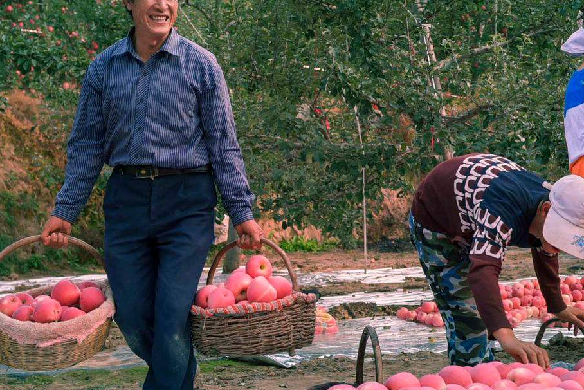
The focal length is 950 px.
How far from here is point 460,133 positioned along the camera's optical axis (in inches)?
327

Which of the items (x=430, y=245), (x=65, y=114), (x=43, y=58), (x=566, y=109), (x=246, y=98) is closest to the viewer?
(x=430, y=245)

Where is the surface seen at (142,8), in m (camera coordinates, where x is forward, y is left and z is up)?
(3.93, 0.59, 0.74)

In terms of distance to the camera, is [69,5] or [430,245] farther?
[69,5]

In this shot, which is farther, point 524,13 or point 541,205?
point 524,13

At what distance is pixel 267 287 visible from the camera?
440cm

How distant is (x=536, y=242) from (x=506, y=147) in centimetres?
372

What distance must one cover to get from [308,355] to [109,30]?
17.4 feet

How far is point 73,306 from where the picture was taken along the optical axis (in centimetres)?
441

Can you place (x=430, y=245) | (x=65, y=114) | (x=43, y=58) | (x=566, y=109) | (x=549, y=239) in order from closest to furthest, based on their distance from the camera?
1. (x=549, y=239)
2. (x=430, y=245)
3. (x=566, y=109)
4. (x=43, y=58)
5. (x=65, y=114)

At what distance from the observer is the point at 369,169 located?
924 centimetres

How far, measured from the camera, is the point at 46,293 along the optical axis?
4583 millimetres

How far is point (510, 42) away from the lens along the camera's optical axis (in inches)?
367

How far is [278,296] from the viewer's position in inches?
176

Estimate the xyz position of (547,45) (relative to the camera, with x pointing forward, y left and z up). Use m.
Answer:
(9.54, -2.56, 1.49)

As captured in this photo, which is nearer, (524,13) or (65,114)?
(524,13)

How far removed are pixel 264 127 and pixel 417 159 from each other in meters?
1.77

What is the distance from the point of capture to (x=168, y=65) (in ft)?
13.1

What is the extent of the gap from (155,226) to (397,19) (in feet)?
17.5

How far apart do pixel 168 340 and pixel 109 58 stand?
1.19 meters

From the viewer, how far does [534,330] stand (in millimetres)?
7448

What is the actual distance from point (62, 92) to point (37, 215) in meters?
3.98

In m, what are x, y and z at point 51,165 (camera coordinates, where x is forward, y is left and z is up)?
(16.40, 3.99, 0.46)
